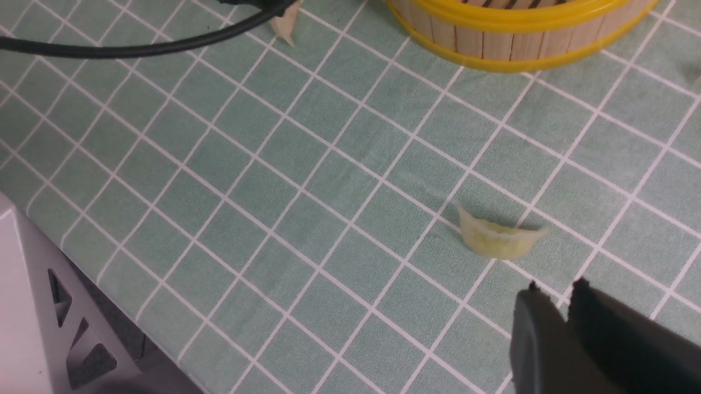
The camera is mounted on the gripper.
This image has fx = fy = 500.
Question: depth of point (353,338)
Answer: 34.4 cm

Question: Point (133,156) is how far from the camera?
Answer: 41.5 cm

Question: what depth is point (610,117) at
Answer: 33.6 cm

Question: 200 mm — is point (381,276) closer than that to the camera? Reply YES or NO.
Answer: NO

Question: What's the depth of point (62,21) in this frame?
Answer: 46.4 cm

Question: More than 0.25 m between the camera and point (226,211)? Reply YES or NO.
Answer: YES

